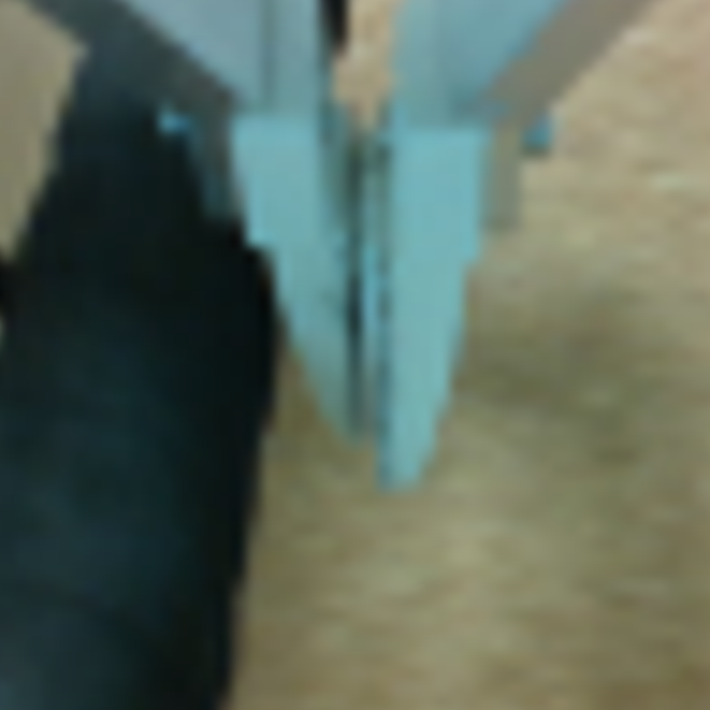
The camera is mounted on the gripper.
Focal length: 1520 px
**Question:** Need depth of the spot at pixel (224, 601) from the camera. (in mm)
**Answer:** Its depth is about 251 mm.

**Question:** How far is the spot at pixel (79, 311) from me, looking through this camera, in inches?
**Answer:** I'd say 9.7 in.

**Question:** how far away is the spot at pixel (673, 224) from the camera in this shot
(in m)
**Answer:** Its depth is about 0.334 m.

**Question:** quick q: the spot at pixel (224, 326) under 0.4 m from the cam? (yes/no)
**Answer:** yes

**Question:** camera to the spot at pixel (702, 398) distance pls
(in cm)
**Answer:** 30.6 cm.

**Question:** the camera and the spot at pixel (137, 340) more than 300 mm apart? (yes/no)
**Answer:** no

